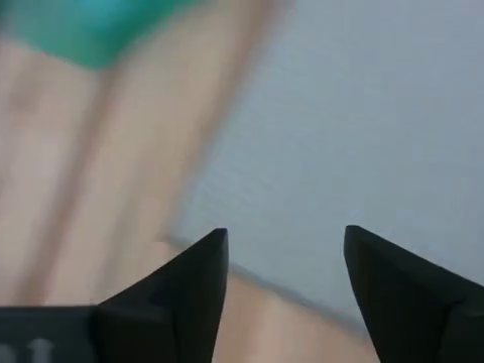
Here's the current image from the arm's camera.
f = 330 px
From the fingertips, the distance to the cloth at (412, 131) comes to 123 mm.
